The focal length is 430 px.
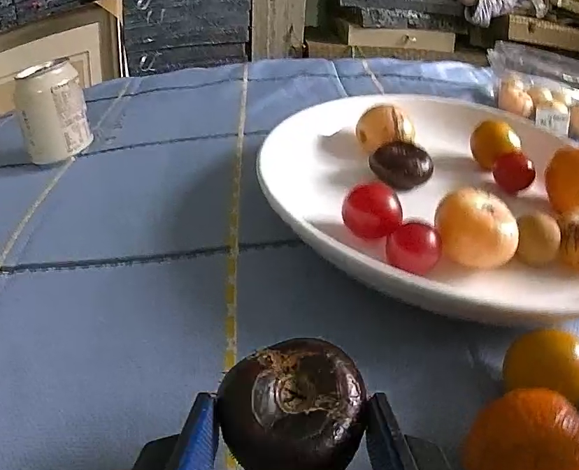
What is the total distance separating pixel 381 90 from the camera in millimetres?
477

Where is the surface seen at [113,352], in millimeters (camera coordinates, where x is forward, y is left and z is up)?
(182, 82, -52)

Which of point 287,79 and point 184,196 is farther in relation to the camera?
point 287,79

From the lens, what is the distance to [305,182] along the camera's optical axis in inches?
10.77

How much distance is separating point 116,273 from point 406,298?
6.09 inches

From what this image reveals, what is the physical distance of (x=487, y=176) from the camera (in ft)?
0.977

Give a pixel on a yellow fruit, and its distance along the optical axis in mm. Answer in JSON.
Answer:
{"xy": [548, 365], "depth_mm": 132}

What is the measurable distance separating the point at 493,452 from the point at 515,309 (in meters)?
0.061

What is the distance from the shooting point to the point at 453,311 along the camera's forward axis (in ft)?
0.549

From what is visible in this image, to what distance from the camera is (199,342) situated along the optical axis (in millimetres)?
186

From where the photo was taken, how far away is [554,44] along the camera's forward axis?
1093mm

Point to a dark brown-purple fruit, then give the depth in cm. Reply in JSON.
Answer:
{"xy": [291, 428], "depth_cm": 10.3}

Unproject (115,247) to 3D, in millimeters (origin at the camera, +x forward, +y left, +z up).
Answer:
(245, 104, -5)

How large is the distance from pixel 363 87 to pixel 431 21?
0.953 meters

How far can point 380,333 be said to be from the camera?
0.188 metres

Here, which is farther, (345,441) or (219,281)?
(219,281)

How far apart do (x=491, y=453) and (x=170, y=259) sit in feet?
0.619

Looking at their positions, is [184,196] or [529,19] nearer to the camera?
[184,196]

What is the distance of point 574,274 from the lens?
205 mm
